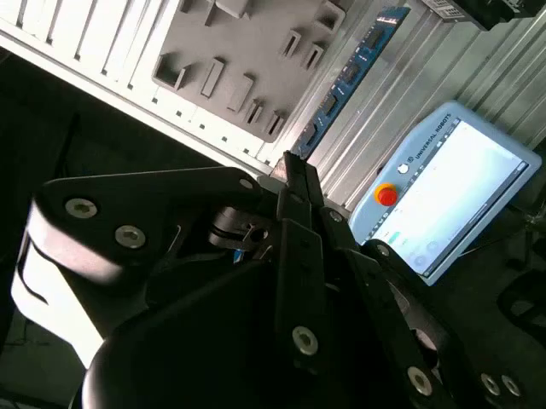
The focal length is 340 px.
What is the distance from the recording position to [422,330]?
0.104m

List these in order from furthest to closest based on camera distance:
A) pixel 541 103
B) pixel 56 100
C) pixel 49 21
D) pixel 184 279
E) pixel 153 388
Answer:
pixel 56 100 > pixel 541 103 > pixel 49 21 > pixel 184 279 > pixel 153 388

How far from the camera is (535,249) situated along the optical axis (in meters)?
1.561

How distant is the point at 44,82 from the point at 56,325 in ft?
4.744

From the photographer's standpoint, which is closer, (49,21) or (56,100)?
(49,21)

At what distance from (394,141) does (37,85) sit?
1.309 m

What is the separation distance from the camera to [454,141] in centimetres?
45.6

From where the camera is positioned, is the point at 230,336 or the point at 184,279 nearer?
the point at 230,336

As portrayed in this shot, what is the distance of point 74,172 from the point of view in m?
1.379

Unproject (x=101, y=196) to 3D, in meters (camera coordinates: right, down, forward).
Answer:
(-0.041, -0.001, 0.081)

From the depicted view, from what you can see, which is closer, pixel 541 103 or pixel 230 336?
pixel 230 336

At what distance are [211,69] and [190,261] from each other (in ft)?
1.251

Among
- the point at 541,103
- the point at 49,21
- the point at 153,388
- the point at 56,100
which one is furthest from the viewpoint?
the point at 56,100

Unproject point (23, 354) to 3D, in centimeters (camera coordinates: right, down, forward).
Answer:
(-129.4, 79.9, 174.1)

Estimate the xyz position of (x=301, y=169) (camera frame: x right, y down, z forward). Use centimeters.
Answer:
(1.4, -1.5, 15.6)

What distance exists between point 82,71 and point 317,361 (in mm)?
506

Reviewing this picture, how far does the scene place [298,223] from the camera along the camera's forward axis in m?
0.105

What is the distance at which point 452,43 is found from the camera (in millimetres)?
427

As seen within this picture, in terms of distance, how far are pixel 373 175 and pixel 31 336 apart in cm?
192.5

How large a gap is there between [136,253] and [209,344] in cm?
2.5

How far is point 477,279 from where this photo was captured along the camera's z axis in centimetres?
166.7

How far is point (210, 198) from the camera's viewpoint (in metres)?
0.102

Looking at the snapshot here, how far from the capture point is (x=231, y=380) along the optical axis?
0.061 m
